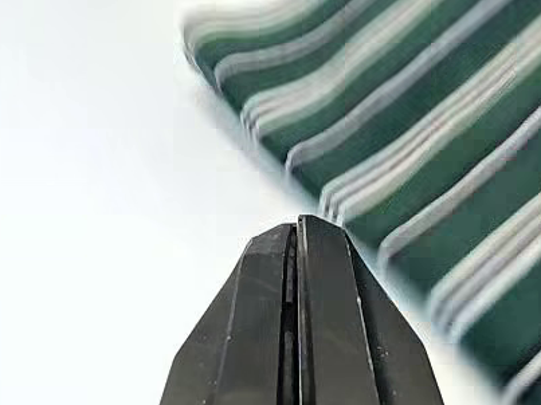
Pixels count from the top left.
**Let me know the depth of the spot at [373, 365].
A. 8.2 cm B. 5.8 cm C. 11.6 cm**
B

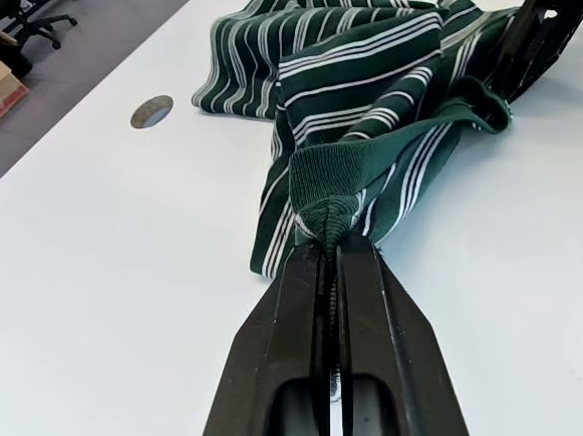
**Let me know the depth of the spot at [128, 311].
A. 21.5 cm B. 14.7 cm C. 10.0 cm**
A

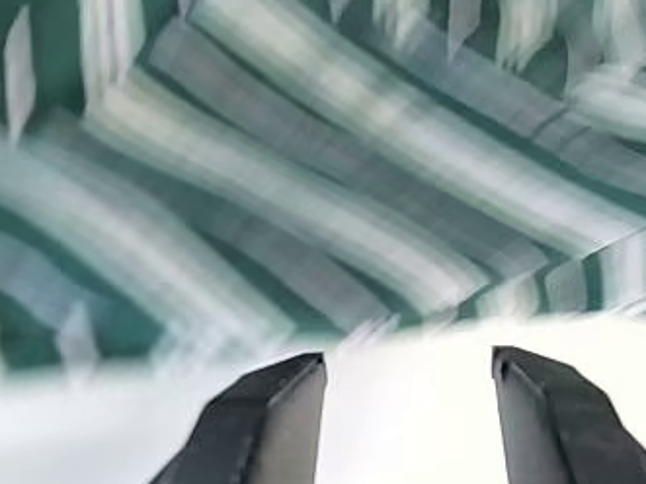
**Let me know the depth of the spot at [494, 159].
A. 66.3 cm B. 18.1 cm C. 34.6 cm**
B

